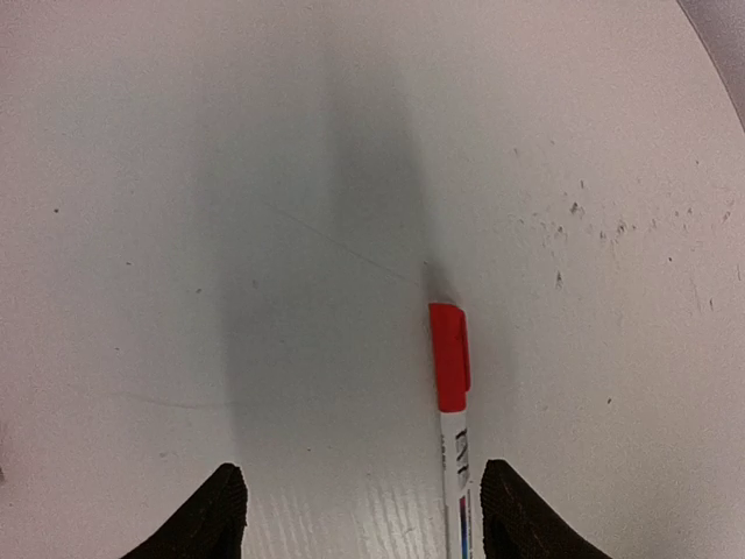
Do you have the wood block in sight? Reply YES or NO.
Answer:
NO.
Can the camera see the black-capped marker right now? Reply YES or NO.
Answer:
NO.
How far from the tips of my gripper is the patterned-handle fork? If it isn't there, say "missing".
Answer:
missing
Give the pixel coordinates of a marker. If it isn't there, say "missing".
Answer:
(452, 397)
